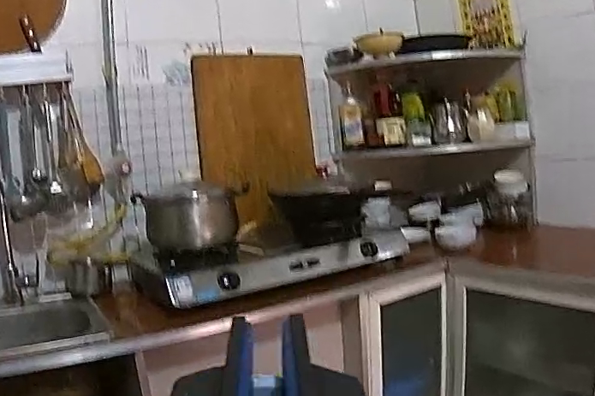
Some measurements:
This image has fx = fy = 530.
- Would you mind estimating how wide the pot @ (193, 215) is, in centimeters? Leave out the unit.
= 23.5
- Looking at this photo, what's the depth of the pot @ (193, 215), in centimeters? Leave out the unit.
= 130.6
